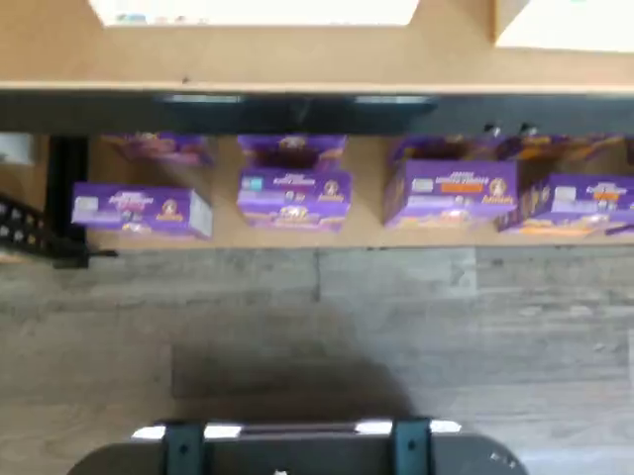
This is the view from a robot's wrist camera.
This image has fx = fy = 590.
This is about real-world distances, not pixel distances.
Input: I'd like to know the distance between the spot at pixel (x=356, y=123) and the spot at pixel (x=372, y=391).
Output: The Euclidean distance from the spot at pixel (x=356, y=123) to the spot at pixel (x=372, y=391) measures 72.9 cm.
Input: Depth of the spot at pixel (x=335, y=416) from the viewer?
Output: In camera coordinates, the spot at pixel (x=335, y=416) has a depth of 98.1 cm.
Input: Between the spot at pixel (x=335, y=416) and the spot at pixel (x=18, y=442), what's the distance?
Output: Measured in 3D, the distance from the spot at pixel (x=335, y=416) to the spot at pixel (x=18, y=442) is 50.9 cm.
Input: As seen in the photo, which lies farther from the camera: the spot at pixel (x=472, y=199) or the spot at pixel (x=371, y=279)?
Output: Of the spot at pixel (x=472, y=199) and the spot at pixel (x=371, y=279), the more distant from the viewpoint is the spot at pixel (x=371, y=279).
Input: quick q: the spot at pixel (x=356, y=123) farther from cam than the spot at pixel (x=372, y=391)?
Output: No
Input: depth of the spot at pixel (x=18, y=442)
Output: Judging by eye, the spot at pixel (x=18, y=442) is 96.1 cm from the camera.
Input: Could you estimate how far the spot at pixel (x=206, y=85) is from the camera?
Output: The spot at pixel (x=206, y=85) appears at a camera distance of 28.2 cm.
